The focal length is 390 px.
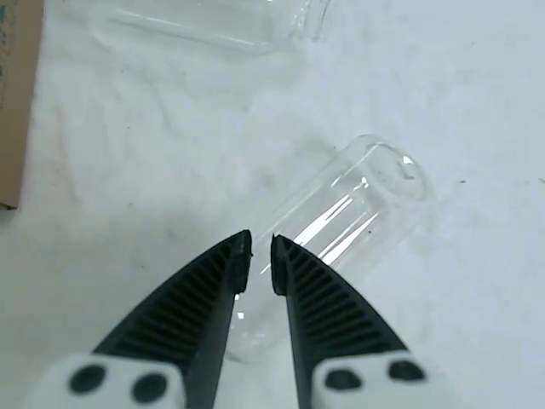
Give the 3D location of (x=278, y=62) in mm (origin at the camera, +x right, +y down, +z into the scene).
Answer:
(5, -66, 189)

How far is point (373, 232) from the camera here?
0.18m

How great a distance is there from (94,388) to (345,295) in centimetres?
6.1

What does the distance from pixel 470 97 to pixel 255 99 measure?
107 mm

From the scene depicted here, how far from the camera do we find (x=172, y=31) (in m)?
0.19

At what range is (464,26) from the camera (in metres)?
0.20

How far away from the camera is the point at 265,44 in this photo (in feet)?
0.62

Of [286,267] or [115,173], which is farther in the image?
[115,173]

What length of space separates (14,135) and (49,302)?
72 millimetres

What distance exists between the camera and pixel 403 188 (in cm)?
18.2

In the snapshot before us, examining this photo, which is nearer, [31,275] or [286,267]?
[286,267]

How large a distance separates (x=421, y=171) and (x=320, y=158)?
0.05 meters

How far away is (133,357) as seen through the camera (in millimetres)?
81

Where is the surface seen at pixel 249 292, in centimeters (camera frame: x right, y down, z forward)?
(-0.8, 4.1, 16.7)

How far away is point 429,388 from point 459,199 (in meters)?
0.13

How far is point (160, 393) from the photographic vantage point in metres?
0.07

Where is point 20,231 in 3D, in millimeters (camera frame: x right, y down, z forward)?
(-105, 14, 165)

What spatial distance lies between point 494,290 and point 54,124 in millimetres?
211

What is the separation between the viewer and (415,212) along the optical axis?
180mm

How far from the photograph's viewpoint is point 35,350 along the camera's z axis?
0.16m

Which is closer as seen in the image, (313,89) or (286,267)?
(286,267)
